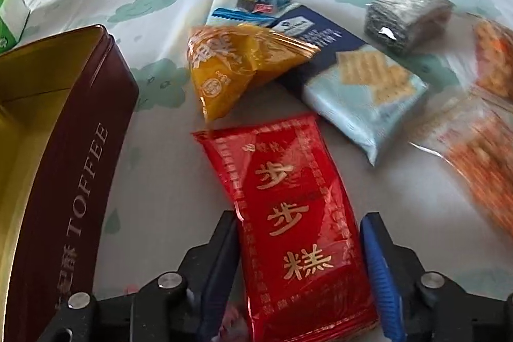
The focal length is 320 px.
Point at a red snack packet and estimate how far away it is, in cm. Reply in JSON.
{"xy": [300, 233], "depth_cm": 10.4}
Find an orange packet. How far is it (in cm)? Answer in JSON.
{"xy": [233, 62], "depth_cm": 14.9}
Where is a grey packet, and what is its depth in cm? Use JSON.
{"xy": [408, 15], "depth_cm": 18.1}
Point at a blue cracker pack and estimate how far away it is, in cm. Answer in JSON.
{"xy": [356, 77], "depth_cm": 16.4}
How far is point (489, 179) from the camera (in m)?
0.127
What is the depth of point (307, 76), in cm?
16.5
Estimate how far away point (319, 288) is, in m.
0.093
